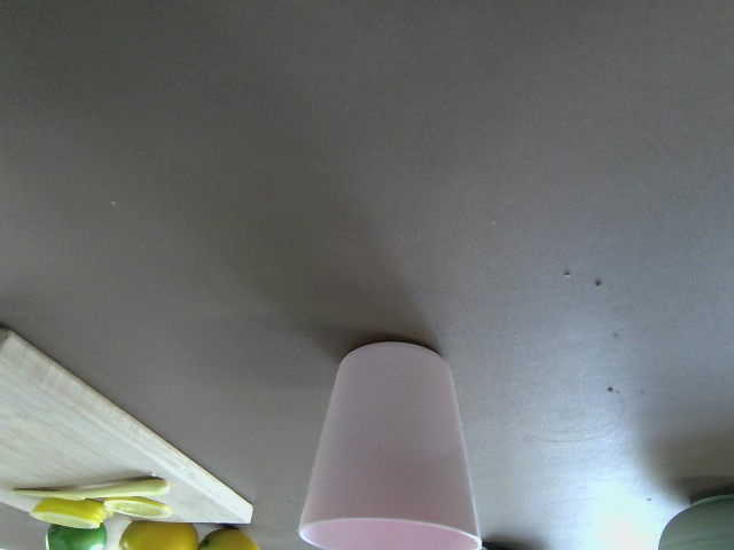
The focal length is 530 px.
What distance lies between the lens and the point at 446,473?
0.699ft

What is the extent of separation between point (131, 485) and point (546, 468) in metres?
0.314

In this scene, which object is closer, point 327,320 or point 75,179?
point 75,179

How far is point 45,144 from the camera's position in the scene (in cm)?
17.4

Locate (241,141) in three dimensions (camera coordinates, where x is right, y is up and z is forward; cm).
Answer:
(-4.0, 4.2, 16.8)

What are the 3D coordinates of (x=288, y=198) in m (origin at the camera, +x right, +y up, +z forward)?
(-0.028, 0.026, 0.186)

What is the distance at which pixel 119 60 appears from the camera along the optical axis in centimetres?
14.8

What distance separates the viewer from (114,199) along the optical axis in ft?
0.632

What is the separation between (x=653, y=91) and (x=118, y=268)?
0.206 metres

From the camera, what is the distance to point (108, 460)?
37.9cm

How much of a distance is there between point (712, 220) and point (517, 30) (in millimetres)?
102

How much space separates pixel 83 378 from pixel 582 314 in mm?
278

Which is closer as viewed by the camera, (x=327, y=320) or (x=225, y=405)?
(x=327, y=320)

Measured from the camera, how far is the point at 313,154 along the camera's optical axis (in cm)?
17.0

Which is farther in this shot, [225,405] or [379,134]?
[225,405]

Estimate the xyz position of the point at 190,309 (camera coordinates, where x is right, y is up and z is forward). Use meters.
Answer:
(-0.082, -0.017, 0.247)

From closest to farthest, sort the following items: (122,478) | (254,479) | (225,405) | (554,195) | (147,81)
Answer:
1. (147,81)
2. (554,195)
3. (225,405)
4. (122,478)
5. (254,479)

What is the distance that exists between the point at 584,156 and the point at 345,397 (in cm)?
14.2

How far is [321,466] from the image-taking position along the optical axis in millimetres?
223

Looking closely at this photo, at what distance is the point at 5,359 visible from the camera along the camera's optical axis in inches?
10.51

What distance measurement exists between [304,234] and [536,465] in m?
0.276

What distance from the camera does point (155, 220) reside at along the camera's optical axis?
7.85 inches

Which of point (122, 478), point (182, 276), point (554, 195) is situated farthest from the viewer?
point (122, 478)
